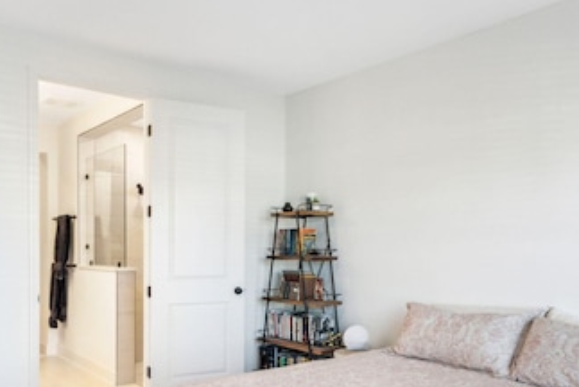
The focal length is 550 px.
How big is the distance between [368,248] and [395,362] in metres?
1.28

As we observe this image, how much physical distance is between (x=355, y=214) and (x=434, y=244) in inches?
32.5

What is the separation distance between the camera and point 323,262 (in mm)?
4491

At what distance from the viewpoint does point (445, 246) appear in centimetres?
352

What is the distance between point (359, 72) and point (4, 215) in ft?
8.67

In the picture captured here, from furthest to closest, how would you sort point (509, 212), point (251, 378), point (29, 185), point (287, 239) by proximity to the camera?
point (287, 239)
point (29, 185)
point (509, 212)
point (251, 378)

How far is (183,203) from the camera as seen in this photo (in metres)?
4.27

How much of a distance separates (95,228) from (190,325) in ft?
6.62

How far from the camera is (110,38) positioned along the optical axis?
3.83 m

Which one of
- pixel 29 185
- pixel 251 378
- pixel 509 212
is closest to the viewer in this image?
pixel 251 378

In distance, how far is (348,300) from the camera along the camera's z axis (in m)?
4.25

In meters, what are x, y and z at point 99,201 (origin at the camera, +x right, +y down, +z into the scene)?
(-1.86, 0.11, 5.71)

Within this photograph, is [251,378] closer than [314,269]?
Yes

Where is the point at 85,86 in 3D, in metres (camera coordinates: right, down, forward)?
(-1.36, -0.70, 3.99)

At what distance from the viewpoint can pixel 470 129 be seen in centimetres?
344

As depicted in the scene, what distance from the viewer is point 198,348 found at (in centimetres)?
420

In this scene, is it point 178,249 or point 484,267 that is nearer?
point 484,267

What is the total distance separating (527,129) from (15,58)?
316 cm

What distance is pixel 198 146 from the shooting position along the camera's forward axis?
4.36 meters

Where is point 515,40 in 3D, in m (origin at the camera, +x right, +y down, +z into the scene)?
(1.34, -0.90, 3.23)

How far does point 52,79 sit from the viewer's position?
385cm

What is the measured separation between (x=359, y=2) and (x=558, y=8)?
1098 mm

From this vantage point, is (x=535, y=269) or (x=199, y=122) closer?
(x=535, y=269)
